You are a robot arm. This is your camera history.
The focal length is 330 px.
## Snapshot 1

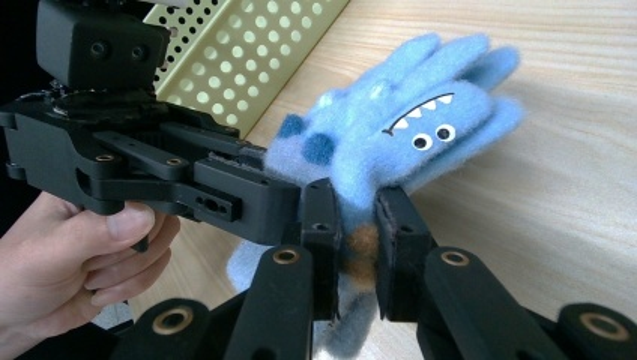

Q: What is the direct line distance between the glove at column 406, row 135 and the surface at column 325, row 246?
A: Approx. 4.1 cm
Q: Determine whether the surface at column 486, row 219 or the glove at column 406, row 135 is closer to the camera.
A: The glove at column 406, row 135
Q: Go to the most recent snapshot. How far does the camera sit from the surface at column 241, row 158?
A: Approx. 15.8 cm
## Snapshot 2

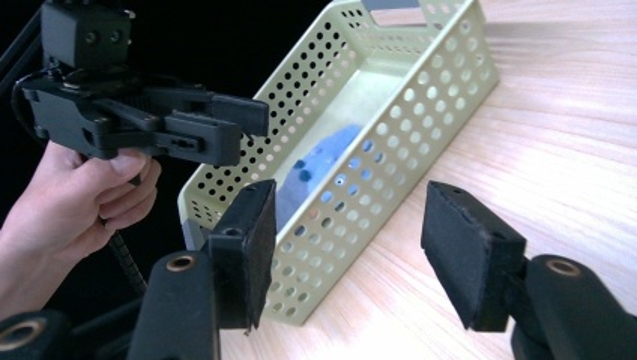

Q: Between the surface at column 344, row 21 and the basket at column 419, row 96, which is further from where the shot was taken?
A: The surface at column 344, row 21
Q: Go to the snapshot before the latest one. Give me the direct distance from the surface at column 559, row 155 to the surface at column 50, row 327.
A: Approx. 26.5 cm
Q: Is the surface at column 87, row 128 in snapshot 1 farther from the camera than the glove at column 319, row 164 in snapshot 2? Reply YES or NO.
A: NO
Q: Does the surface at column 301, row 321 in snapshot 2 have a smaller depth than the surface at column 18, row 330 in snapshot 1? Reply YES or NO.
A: NO
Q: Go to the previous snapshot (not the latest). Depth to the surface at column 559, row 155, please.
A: Approx. 14.2 cm
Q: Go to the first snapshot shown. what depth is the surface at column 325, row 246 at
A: Approx. 7.3 cm
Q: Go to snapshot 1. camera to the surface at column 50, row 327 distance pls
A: Approx. 17.1 cm
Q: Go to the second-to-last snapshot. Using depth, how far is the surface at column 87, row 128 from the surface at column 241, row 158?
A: Approx. 6.6 cm
